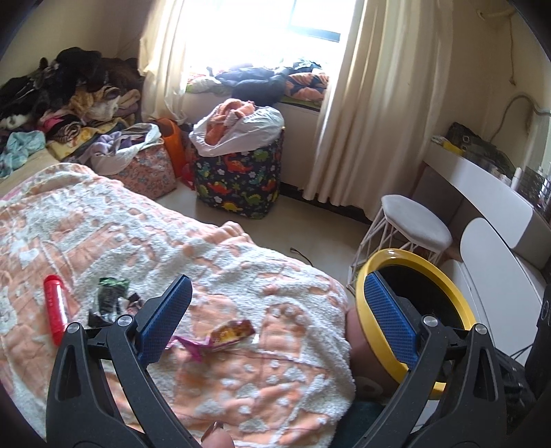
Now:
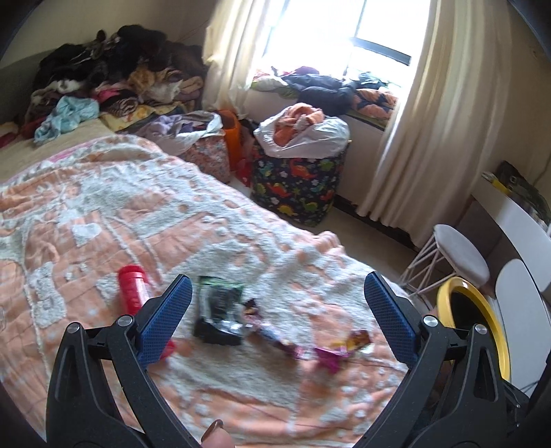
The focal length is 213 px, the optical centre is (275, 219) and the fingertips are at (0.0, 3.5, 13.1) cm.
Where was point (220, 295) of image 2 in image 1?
[107, 291]
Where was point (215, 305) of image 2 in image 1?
[103, 300]
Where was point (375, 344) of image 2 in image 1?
[264, 334]
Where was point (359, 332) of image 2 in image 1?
[241, 322]
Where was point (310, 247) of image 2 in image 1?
[198, 240]
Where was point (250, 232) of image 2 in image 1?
[144, 234]
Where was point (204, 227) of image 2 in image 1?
[107, 236]
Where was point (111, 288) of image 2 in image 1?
[43, 297]
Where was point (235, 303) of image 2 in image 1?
[119, 297]
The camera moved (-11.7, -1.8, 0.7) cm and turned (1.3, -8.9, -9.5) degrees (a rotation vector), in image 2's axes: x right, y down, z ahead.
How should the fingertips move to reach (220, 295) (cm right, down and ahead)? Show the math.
In image 1: (107, 291)
Lens distortion: too large to triangulate
Depth by eye ≈ 18.9 cm
Right of the camera ≈ -5.2 cm
Down from the camera ≈ 7.3 cm
Offset = (right, down, depth) - fingertips = (-5.2, 7.3, 18.9) - (0.0, 3.5, 13.1) = (-5.2, 3.8, 5.8) cm
Between the fingers? no
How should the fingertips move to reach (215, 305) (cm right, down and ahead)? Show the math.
In image 1: (103, 300)
Lens distortion: too large to triangulate
Depth by eye ≈ 17.9 cm
Right of the camera ≈ -5.5 cm
Down from the camera ≈ 8.0 cm
Offset = (right, down, depth) - fingertips = (-5.5, 8.0, 17.9) - (0.0, 3.5, 13.1) = (-5.5, 4.5, 4.8) cm
Between the fingers? no
